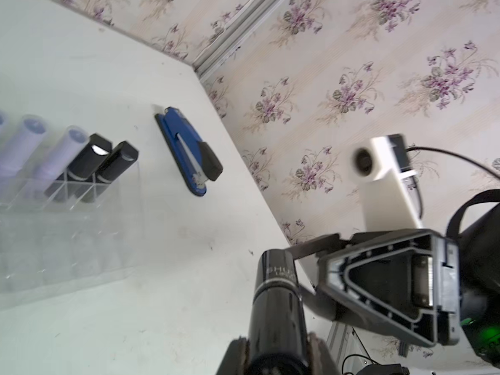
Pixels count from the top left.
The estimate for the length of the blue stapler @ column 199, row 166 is 139 mm.
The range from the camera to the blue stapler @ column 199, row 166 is 482 mm.
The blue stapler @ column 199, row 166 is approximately 58 mm in width.
